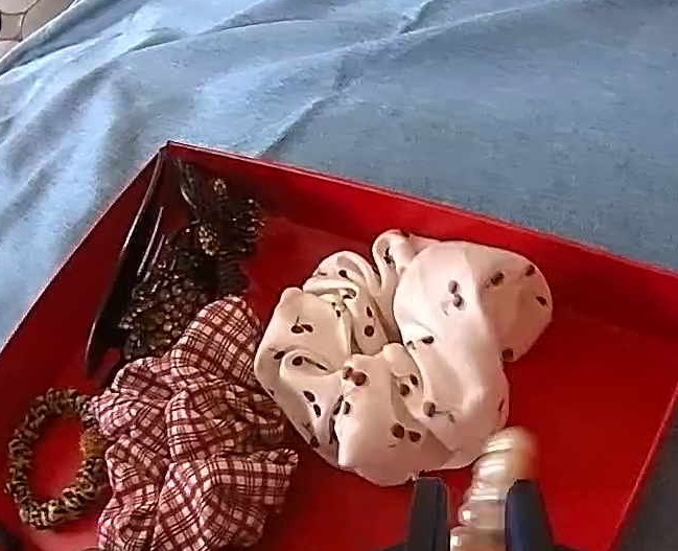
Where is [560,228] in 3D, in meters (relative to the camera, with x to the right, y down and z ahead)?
(0.077, -0.017, 0.216)

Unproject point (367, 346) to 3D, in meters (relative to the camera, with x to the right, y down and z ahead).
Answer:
(0.008, 0.020, 0.177)

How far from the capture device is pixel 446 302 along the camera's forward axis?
15.3 centimetres

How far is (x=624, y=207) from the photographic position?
0.692ft

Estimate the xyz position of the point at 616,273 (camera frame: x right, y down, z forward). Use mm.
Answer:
(74, -1, 162)

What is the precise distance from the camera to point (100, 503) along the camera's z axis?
0.708ft

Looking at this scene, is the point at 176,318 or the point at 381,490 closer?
the point at 381,490

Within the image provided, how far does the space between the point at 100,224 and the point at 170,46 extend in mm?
188

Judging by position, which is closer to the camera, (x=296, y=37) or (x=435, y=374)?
(x=435, y=374)

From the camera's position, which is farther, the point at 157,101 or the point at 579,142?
the point at 157,101

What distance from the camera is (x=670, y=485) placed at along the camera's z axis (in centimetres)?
15.1

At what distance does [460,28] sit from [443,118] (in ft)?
0.216

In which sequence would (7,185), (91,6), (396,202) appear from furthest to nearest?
(91,6) > (7,185) > (396,202)

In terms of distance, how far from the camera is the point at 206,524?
0.164 meters

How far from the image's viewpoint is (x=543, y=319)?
17.3 cm

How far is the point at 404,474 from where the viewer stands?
0.535ft

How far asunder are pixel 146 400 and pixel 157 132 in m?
0.208

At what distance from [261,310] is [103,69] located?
0.273m

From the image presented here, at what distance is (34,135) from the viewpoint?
421 mm

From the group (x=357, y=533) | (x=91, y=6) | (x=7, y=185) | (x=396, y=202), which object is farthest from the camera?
(x=91, y=6)

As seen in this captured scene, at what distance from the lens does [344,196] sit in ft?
0.729

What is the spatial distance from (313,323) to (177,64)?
0.272 metres

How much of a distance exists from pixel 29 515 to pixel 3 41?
0.916m
